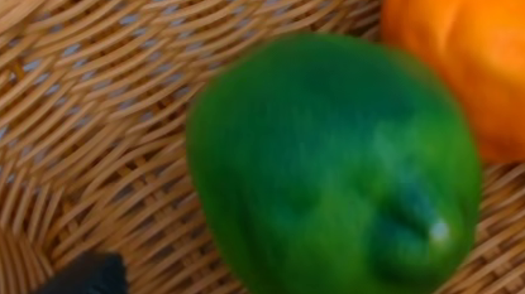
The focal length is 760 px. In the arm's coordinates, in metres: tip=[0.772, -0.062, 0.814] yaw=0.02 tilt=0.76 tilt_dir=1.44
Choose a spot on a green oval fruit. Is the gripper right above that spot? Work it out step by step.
Green oval fruit: pixel (337, 177)
Where the gripper would land: (360, 283)
Offset right in the picture: about -0.005 m
Offset up in the picture: about 0.018 m
Picture right, in the arm's axes = (cos(yaw), sin(yaw)) = (cos(0.02), sin(0.02)) = (1.000, 0.020)
Picture up, in the arm's axes = (-sin(yaw), cos(yaw)) = (-0.020, 1.000)
Move = offset right * picture right + offset up * picture up = -0.005 * (1.000, 0.020) + 0.018 * (-0.020, 1.000) = (-0.005, 0.018) m
Target = tip + move = (0.772, -0.062) + (-0.005, 0.018) = (0.767, -0.044) m
Distance to move = sqrt((-0.005)^2 + 0.018^2) = 0.019 m
Lined up (within 0.02 m)? 0.019 < 0.02, so yes
